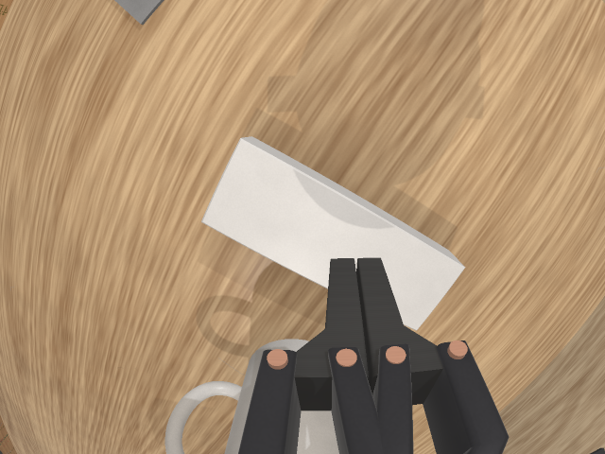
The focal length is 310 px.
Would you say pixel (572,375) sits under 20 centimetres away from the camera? No
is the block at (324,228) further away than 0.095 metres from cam Yes
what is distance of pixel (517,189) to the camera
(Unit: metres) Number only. 0.16
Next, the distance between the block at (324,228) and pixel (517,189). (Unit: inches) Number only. 5
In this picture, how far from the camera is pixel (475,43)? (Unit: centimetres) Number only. 14
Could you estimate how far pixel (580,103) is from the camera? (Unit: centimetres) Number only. 14
